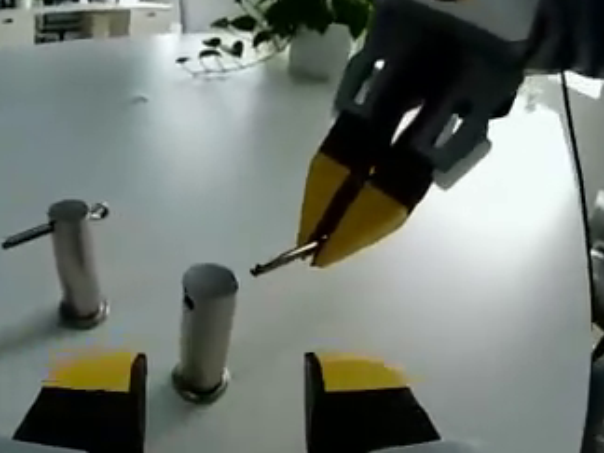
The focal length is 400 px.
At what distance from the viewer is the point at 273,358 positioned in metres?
0.19

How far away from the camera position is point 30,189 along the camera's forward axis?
0.26 meters

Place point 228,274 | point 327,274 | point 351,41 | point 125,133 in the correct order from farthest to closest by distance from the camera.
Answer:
point 351,41 → point 125,133 → point 327,274 → point 228,274

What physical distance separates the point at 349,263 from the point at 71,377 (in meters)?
0.21

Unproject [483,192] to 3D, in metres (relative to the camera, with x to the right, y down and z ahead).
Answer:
(0.222, -0.034, 0.443)

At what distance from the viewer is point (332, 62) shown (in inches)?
30.18

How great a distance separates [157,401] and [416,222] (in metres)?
0.26

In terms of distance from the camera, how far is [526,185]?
0.51 m

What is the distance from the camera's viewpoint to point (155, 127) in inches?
16.06

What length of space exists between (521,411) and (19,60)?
0.94m

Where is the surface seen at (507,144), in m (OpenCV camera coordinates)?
(0.416, -0.145, 0.697)

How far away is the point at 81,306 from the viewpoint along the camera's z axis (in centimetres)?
16.8

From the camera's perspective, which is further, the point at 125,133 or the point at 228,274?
the point at 125,133

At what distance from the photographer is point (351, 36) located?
0.67 meters

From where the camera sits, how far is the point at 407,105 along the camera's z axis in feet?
0.59

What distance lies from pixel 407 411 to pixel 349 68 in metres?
0.15

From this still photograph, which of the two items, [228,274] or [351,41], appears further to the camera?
[351,41]

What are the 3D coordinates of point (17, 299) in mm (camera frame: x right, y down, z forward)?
(-150, 45, 171)

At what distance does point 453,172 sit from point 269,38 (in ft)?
2.02

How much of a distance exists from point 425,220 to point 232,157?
7.68 inches

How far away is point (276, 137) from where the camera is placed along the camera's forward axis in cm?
45.4

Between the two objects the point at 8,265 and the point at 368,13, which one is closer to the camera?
the point at 8,265

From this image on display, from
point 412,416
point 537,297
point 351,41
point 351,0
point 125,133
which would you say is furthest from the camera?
point 351,41
